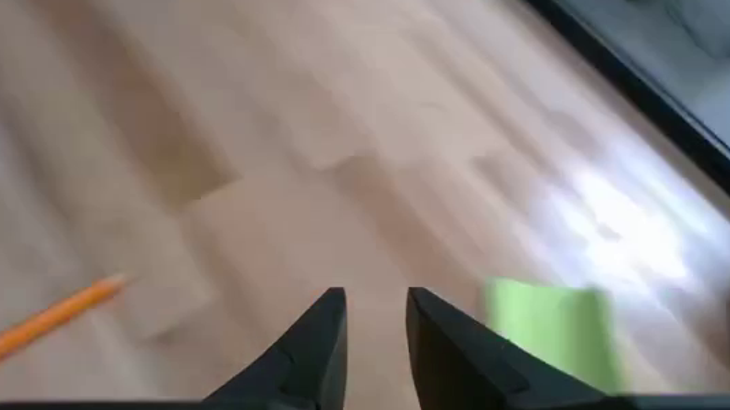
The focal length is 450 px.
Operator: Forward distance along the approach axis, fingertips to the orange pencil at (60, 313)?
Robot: Approximately 6 centimeters
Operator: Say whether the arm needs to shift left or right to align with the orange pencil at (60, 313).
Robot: Left
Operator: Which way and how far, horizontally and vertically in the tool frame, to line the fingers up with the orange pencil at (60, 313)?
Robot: Left: 13 centimeters; down: 4 centimeters
